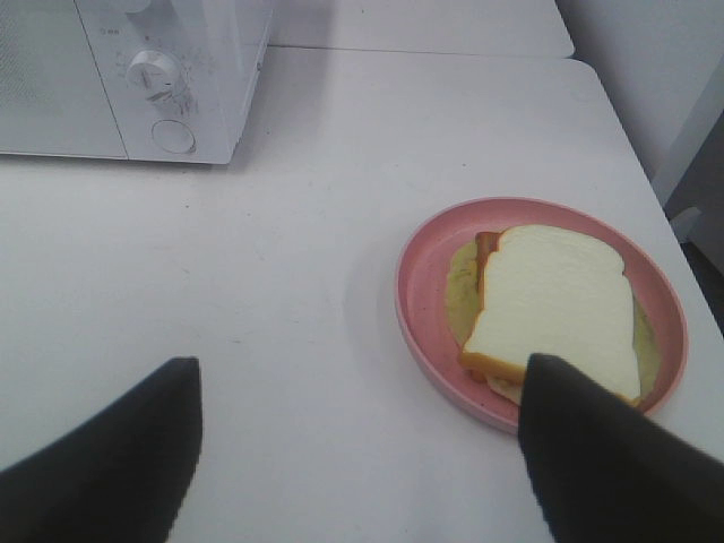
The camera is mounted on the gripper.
The left-right offset of the microwave near <127, 79> with respect to the end effector is 18.1 centimeters left.
Measured in the wrist cam image, the microwave near <127, 79>'s vertical distance from the end effector's aim line is 3.6 centimeters up.
The left/right displacement of the round button near <172, 136> relative to the tool tip is 15.8 centimeters left.
The along-axis distance from the fingertips to the round button near <172, 136> works out to 40.3 centimeters.
Relative to the jaws, the side-to-side position of the pink plate near <428, 251> is 6.0 centimeters right.
